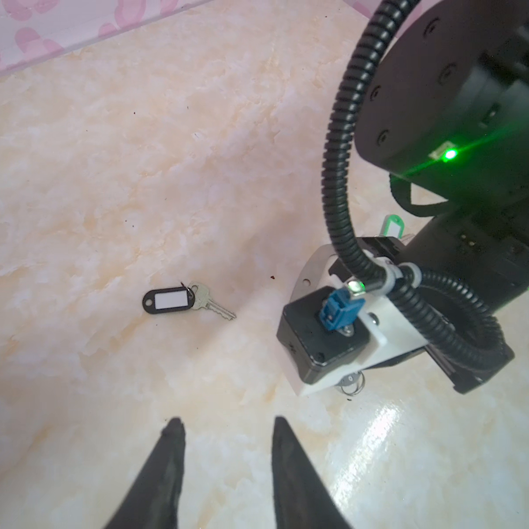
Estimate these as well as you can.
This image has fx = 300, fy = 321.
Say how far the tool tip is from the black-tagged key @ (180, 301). 19.0 cm
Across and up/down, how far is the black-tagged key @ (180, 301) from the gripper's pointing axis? left 3.9 cm, down 6.6 cm
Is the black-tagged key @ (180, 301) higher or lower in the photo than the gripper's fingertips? higher
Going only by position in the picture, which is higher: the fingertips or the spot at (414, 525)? the fingertips
